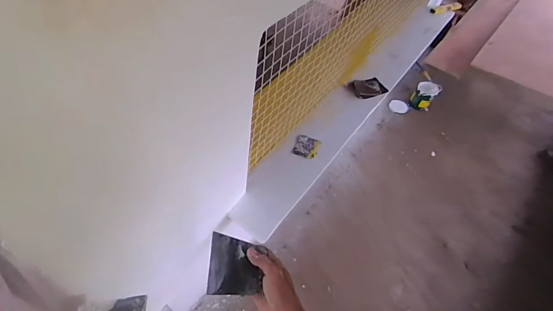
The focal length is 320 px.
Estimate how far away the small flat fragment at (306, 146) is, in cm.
166.2
